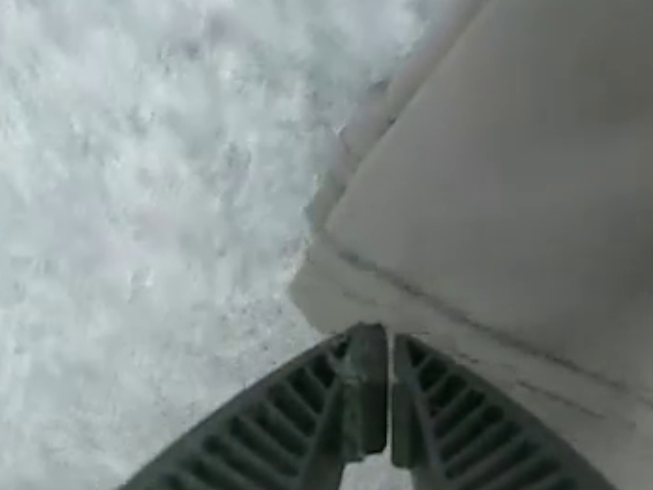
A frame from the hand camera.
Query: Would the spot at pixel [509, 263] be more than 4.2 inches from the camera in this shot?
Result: Yes
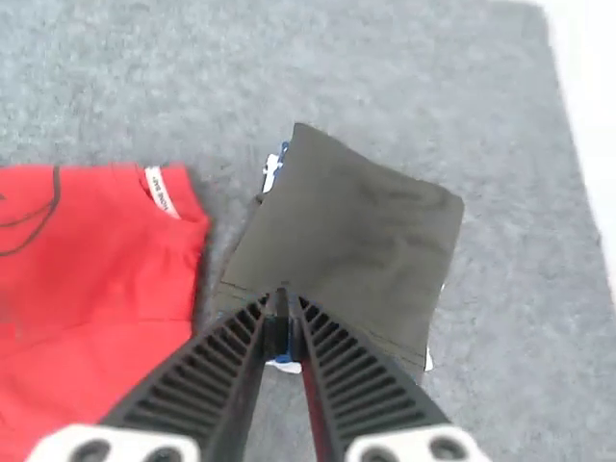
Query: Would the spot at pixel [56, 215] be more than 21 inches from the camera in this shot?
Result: No
